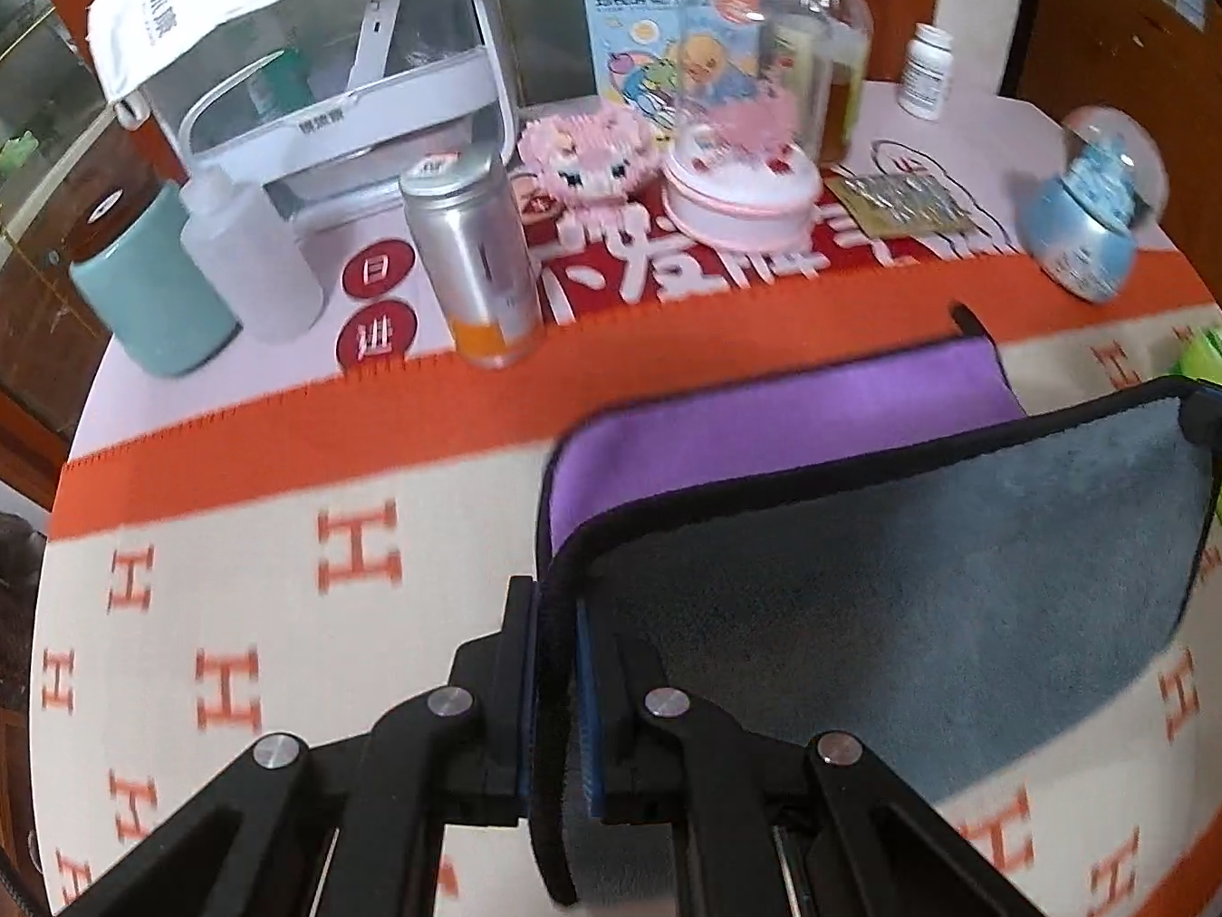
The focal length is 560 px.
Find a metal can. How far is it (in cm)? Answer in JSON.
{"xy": [476, 257], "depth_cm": 24.5}
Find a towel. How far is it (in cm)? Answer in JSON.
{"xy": [911, 565], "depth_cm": 17.2}
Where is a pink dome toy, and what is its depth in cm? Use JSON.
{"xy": [739, 158], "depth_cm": 29.4}
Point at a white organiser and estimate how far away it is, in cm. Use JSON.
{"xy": [331, 67], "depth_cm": 29.2}
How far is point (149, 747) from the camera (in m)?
0.223
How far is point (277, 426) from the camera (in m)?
0.312
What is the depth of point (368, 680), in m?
0.231
